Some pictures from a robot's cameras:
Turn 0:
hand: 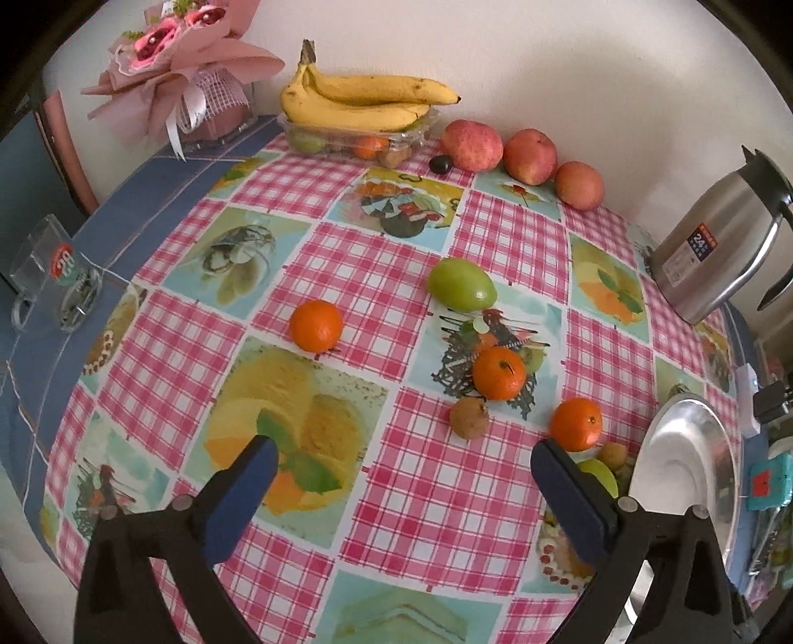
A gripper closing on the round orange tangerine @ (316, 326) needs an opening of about 0.036m.
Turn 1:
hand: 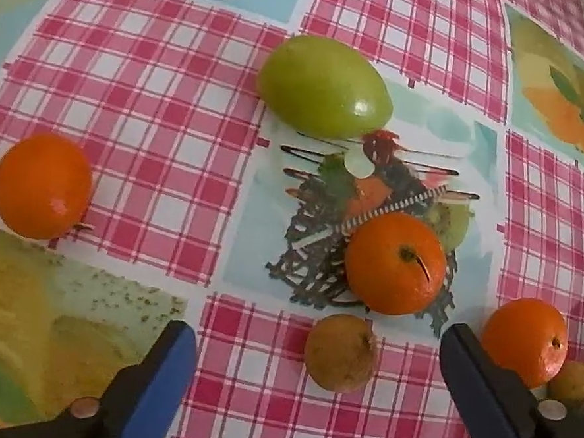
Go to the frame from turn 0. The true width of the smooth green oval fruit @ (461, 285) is 0.053m.
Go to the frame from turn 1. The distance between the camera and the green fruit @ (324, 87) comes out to 0.139m.
